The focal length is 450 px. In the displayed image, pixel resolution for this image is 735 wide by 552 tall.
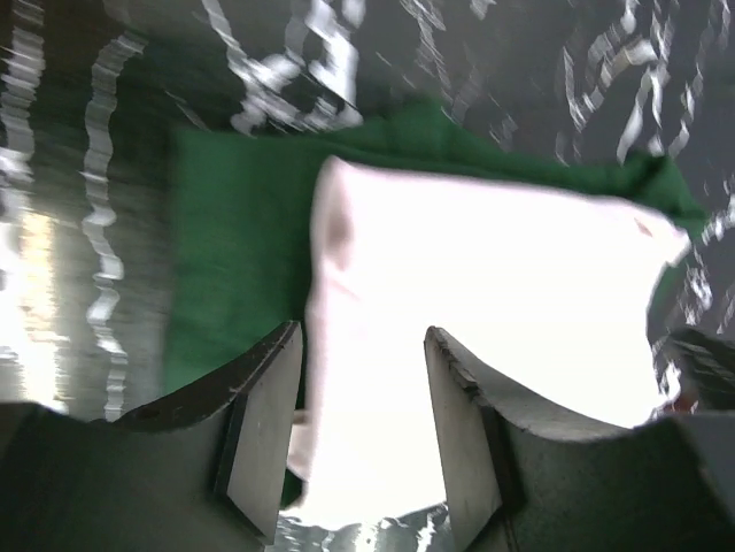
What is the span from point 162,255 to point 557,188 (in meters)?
0.22

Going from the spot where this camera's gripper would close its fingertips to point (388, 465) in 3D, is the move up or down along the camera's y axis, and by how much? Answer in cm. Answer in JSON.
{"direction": "down", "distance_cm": 6.6}

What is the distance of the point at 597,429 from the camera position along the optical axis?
0.07m

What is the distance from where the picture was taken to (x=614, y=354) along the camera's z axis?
267mm

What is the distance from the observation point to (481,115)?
0.24 m

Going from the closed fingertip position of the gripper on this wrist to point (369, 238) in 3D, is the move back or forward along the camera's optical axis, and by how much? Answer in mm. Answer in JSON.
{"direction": "forward", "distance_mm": 35}

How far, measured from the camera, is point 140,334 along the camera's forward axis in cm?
20.4

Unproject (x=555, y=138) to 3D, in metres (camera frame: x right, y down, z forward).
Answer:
(0.108, -0.082, 0.259)

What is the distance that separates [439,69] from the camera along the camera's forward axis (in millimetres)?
222

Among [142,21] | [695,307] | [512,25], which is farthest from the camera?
[695,307]

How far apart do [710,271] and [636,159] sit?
0.433 feet

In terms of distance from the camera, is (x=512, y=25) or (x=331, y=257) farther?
(x=512, y=25)

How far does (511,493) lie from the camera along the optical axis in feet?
0.21

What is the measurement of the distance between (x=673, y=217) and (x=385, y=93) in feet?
0.68

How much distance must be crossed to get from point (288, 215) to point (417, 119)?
82 mm

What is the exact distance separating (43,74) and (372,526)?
292 millimetres

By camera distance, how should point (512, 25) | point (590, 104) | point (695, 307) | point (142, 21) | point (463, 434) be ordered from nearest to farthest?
point (463, 434), point (142, 21), point (512, 25), point (590, 104), point (695, 307)

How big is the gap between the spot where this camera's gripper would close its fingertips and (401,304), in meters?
0.05

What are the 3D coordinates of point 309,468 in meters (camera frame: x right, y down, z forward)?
(-0.026, 0.080, 0.190)

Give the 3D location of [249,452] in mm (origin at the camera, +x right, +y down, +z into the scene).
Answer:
(-23, 33, 85)

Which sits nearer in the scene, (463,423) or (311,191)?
(463,423)

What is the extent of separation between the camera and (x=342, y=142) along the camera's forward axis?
0.21 metres

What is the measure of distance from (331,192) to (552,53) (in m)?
0.16

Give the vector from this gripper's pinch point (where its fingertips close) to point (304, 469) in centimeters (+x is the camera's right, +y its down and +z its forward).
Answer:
(-2.6, 6.2, 4.3)

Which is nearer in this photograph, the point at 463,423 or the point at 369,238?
the point at 463,423

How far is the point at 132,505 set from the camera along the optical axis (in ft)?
0.16

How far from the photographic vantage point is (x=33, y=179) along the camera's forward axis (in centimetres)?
17.5
